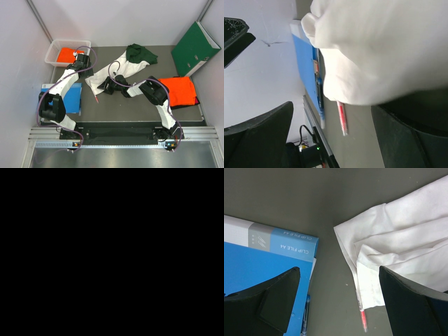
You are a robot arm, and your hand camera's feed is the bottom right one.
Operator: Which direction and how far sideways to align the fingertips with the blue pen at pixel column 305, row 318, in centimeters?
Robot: 7.2 cm left, more or less.
